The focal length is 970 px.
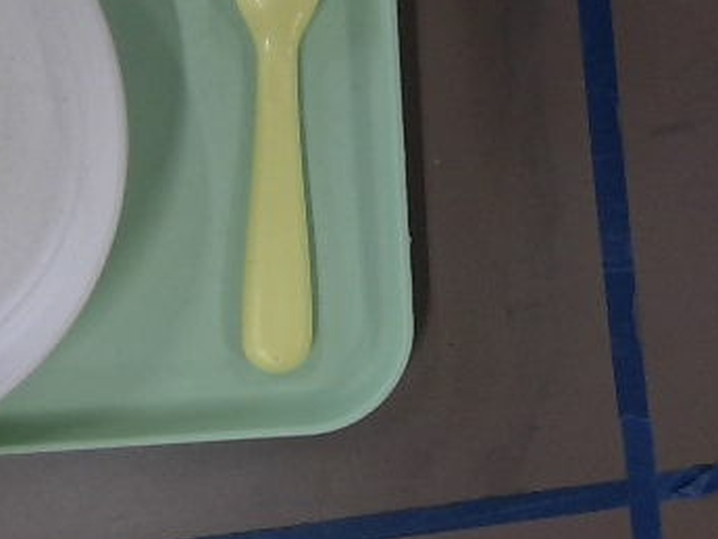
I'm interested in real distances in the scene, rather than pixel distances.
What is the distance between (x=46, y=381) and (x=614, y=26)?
0.699 ft

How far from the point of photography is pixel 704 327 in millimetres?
318

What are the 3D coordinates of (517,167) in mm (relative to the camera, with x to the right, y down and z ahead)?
(50, -32, 305)

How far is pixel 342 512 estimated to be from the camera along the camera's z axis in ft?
1.081

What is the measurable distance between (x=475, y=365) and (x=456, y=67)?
9.7 cm

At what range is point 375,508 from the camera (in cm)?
32.9

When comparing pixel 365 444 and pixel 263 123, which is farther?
pixel 365 444

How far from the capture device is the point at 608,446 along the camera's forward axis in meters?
0.327

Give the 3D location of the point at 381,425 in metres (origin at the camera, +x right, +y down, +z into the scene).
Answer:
(0.008, 0.052, 0.323)

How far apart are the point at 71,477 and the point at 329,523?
0.088m

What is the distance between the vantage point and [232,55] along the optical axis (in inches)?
11.57

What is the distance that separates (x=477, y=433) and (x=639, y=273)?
0.075 meters

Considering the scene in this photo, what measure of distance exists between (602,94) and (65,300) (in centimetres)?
17.7

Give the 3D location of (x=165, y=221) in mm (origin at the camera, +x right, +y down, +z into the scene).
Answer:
(-61, -15, 305)

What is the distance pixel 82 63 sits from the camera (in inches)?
11.30

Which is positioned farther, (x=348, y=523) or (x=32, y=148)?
(x=348, y=523)

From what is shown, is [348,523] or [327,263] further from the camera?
[348,523]

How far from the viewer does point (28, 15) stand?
11.31 inches

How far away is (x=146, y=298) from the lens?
31.0 cm

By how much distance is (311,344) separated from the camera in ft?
1.023

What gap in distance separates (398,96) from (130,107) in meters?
0.083
